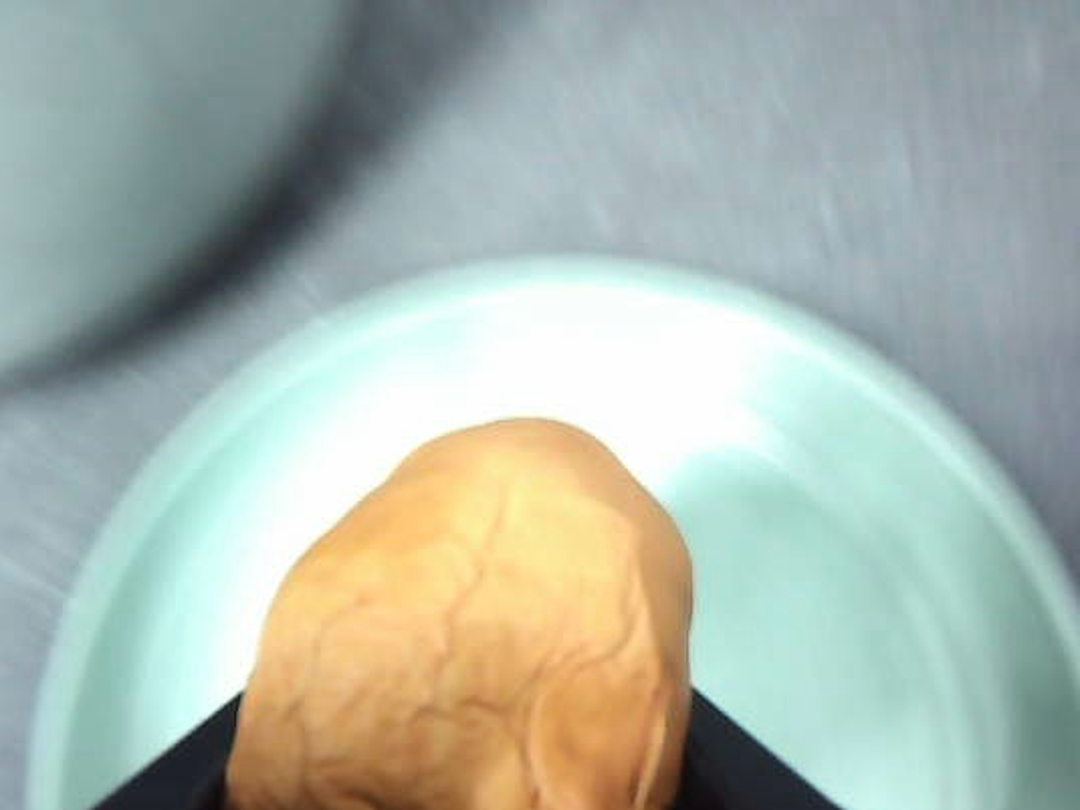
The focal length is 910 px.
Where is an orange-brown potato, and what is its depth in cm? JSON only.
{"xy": [455, 768], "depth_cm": 8.0}
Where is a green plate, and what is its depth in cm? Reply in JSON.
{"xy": [889, 627], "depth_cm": 18.1}
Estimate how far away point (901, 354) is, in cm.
20.4
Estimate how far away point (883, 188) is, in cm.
21.8
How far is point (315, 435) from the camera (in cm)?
21.3
